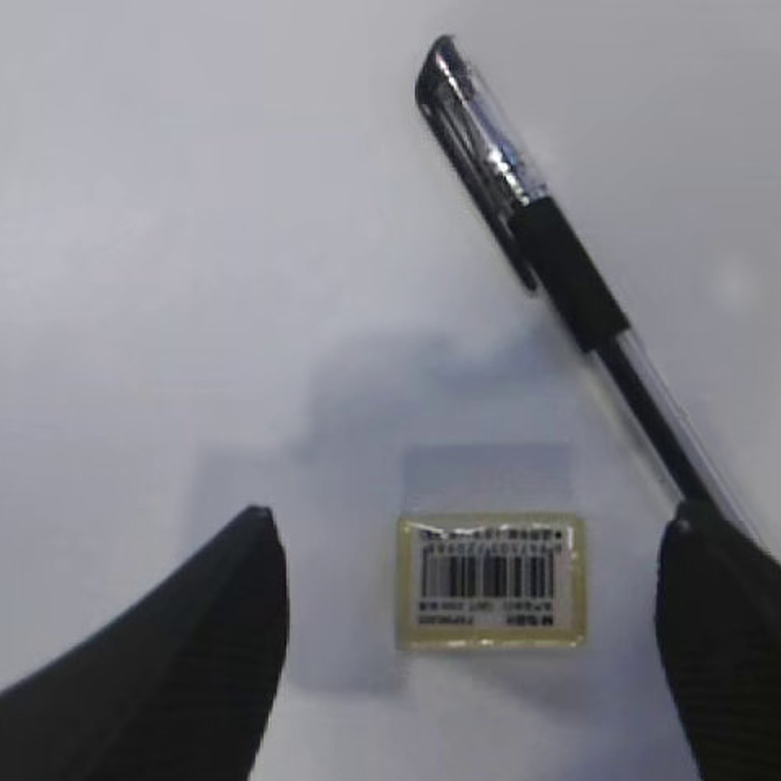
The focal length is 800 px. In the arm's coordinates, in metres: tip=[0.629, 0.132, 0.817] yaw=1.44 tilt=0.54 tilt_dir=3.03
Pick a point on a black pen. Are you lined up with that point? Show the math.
Black pen: pixel (506, 186)
Going straight down, the gripper lands at: (466, 519)
Gap right in the picture ≈ 0.008 m
Gap up in the picture ≈ 0.063 m
Picture right, in the arm's axes = (cos(yaw), sin(yaw)) = (cos(1.44), sin(1.44)) = (0.130, 0.991)
Picture up, in the arm's axes = (-sin(yaw), cos(yaw)) = (-0.991, 0.130)
Move = gap right × picture right + gap up × picture up = 0.008 × (0.130, 0.991) + 0.063 × (-0.991, 0.130) = (-0.061, 0.016) m
Goal = tip + move = (0.629, 0.132) + (-0.061, 0.016) = (0.568, 0.148) m
Distance to move = √((-0.061)² + 0.016²) = 0.063 m
Lined up (within 0.02 m)? 0.063 ≥ 0.02, so no
